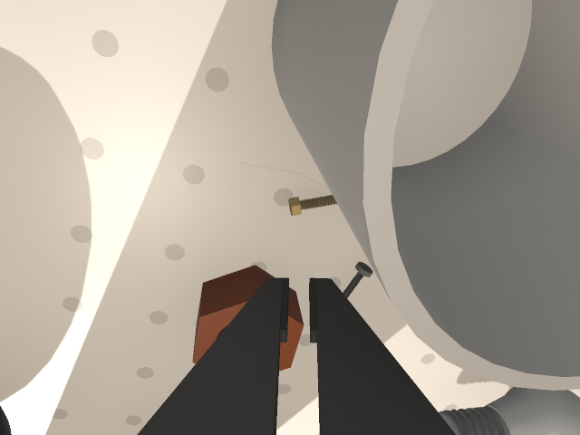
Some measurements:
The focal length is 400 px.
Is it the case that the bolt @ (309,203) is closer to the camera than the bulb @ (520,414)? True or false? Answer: true
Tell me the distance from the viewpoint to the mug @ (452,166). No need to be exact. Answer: Its depth is about 132 mm.
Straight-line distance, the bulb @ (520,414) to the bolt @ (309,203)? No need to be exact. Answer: I'd say 151 mm.
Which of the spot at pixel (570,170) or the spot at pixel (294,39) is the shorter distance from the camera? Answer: The spot at pixel (294,39), by the look of it.
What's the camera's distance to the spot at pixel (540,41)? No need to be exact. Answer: Around 121 mm.
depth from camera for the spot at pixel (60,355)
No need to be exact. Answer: Somewhere near 166 mm.
